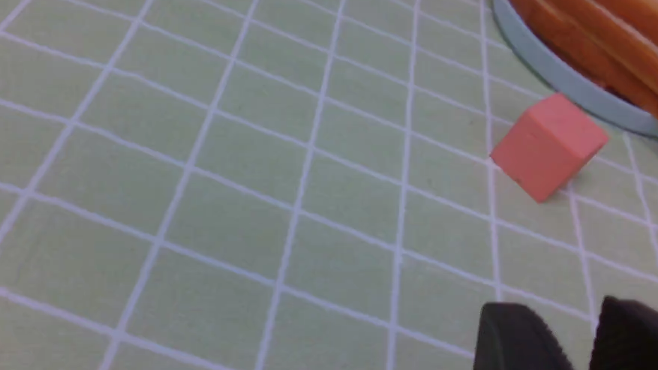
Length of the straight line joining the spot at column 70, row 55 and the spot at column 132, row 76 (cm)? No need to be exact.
Roughly 3 cm.
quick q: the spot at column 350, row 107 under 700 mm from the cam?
Yes
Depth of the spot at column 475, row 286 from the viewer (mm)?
Roughly 315 mm from the viewpoint.
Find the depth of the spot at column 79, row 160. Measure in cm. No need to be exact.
Roughly 28 cm from the viewpoint.
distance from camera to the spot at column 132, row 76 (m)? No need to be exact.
Its depth is about 0.33 m.
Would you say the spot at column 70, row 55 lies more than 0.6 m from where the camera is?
No
